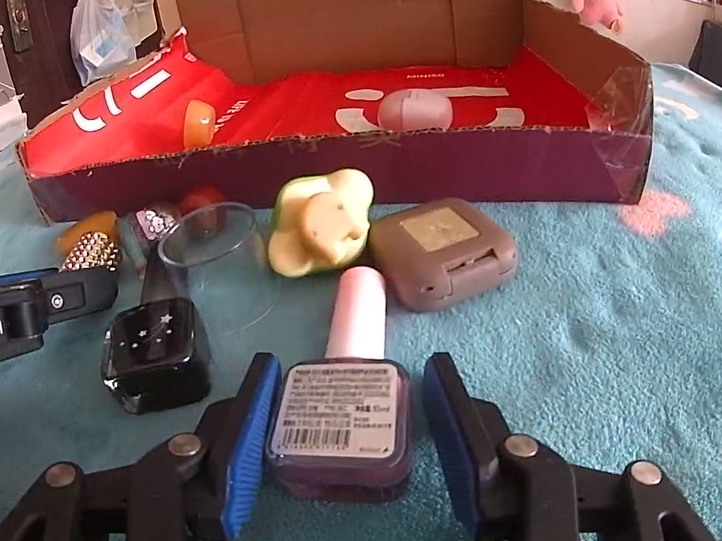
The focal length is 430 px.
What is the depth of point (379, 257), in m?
0.157
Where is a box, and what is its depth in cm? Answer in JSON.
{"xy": [429, 1], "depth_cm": 35.4}
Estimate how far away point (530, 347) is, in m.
0.129
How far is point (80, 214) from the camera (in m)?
0.236
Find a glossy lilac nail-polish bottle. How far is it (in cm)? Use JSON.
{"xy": [340, 444], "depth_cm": 9.1}
